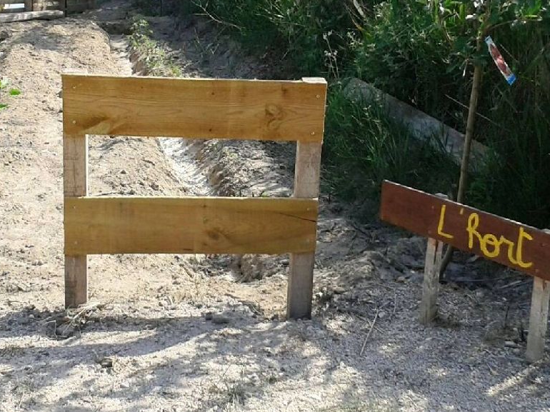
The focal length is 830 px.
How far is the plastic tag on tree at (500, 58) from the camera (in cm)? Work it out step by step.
Opposite edges: (485, 38), (513, 83)
Physical size ≈ 24.6 cm
Apparent size = sqrt((513 - 485)^2 + (83 - 38)^2) = 53 px
Depth = focal length * physical size / apparent size = 830 * 24.6 / 53 = 385.2 cm
